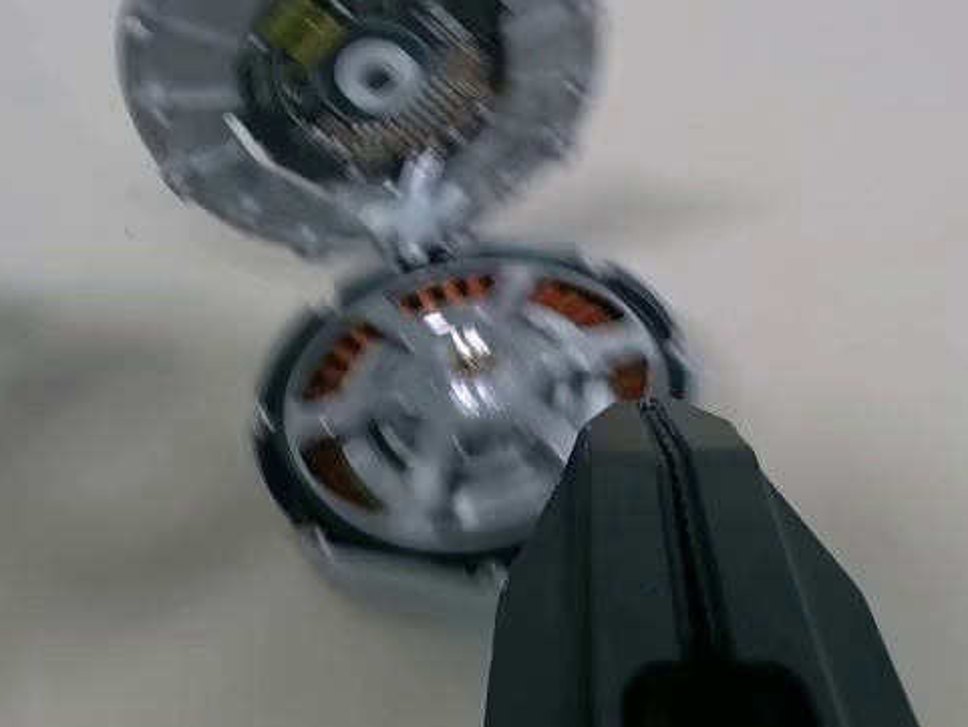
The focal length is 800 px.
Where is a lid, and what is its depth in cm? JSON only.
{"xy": [355, 37], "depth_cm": 16.3}
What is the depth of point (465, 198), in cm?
18.9
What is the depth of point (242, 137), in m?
0.167
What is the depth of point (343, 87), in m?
0.169
